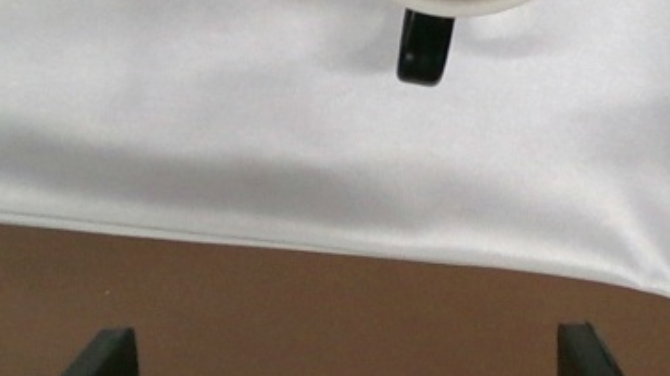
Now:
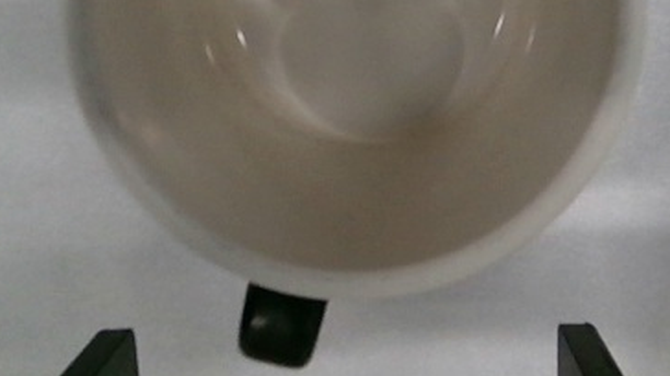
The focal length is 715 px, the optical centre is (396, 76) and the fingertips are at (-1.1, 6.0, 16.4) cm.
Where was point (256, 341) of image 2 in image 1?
[408, 68]
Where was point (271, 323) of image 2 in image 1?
[415, 55]
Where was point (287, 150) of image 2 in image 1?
out of view
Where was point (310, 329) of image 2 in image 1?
[438, 57]
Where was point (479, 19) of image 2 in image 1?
out of view
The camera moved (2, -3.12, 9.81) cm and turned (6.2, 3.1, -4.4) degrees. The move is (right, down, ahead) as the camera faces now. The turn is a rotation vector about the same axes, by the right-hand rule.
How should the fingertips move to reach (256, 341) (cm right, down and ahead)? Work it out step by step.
Same point in image 1: (408, 68)
Lens distortion: small
Without the rotation = (408, 68) rotated by (-6.2, -3.1, 4.4) degrees = (367, 145)
Disparity in y = 145 − 341 = -196 px
Pixels from centre = 145 − 76 = 69 px
Depth = (focal length × move down − pixels from centre × move ahead) ÷ disparity = (715 × (-3.12) − 69 × 9.81) ÷ (-196) = (-2230.8 − 676.89) ÷ (-196) = -2907.69 ÷ (-196) = 14.8 cm
Right of the camera = (x − centre x) × depth ÷ focal length = (256 − 396) × 14.8 ÷ 715 = -2.9 cm
Down from the camera = (y − centre y) × depth ÷ focal length = (341 − 76) × 14.8 ÷ 715 = 5.5 cm
From the fingertips = (right, down, depth) − fingertips = (-2.9, 5.5, 14.8) − (-1.1, 6.0, 16.4) = (-1.8, -0.5, -1.6) cm
Is that point where the fingertips would close? yes
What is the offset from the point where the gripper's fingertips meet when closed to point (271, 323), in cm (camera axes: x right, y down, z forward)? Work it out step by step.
Same point in image 1: (415, 55)
Lens distortion: small
Without the rotation = (415, 55) rotated by (-6.2, -3.1, 4.4) degrees = (375, 132)
Disparity in y = 132 − 323 = -191 px
Pixels from centre = 132 − 76 = 56 px
Depth = (focal length × move down − pixels from centre × move ahead) ÷ disparity = (715 × (-3.12) − 56 × 9.81) ÷ (-191) = (-2230.8 − 549.36) ÷ (-191) = -2780.16 ÷ (-191) = 14.6 cm
Right of the camera = (x − centre x) × depth ÷ focal length = (271 − 396) × 14.6 ÷ 715 = -2.6 cm
Down from the camera = (y − centre y) × depth ÷ focal length = (323 − 76) × 14.6 ÷ 715 = 5.0 cm
From the fingertips = (right, down, depth) − fingertips = (-2.6, 5.0, 14.6) − (-1.1, 6.0, 16.4) = (-1.5, -1.0, -1.8) cm
Is that point where the fingertips would close? maybe
